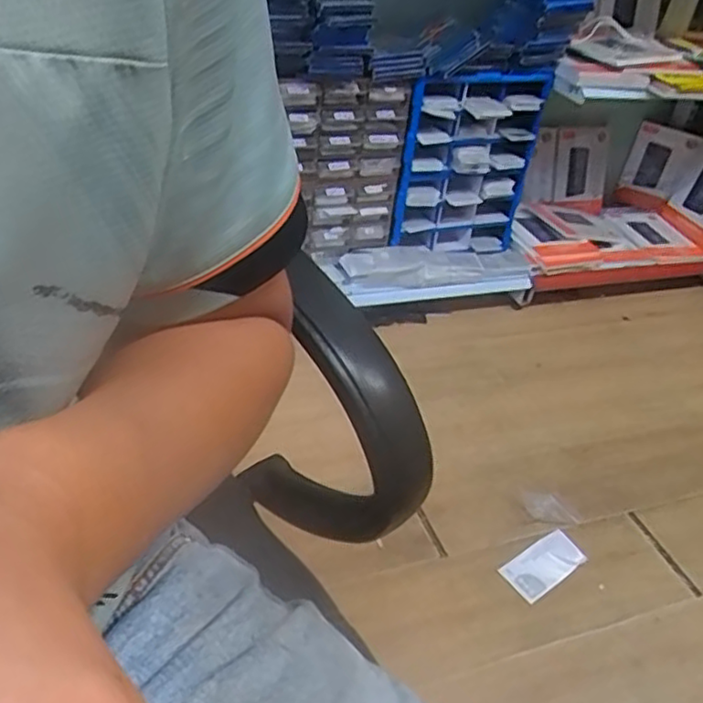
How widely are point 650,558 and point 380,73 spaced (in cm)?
112.0

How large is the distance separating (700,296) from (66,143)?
1.976m

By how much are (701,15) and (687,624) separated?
2.156 meters

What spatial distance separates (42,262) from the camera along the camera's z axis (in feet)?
0.692

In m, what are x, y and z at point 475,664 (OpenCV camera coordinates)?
(0.188, 0.472, 1.025)

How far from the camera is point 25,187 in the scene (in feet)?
0.650

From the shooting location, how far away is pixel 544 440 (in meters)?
1.426

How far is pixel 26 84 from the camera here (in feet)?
0.622

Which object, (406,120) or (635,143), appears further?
(635,143)

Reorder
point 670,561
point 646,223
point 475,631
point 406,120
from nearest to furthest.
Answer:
1. point 475,631
2. point 670,561
3. point 406,120
4. point 646,223

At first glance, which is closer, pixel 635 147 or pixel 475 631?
pixel 475 631

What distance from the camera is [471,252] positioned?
5.796 feet

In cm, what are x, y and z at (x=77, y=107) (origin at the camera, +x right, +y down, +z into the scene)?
(-8.2, -7.3, 19.8)

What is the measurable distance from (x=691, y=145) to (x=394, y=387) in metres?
2.129

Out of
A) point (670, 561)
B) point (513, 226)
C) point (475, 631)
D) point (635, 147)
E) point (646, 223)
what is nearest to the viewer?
point (475, 631)

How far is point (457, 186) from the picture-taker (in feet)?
5.625

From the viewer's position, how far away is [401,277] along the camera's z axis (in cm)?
167.3

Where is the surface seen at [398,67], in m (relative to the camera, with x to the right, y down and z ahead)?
(0.103, -0.628, 1.482)

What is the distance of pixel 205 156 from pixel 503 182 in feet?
5.163

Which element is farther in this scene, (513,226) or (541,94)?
(513,226)

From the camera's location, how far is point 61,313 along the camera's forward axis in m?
0.225

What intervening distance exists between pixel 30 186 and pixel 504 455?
131.5 cm

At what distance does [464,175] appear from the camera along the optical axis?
1.673 meters
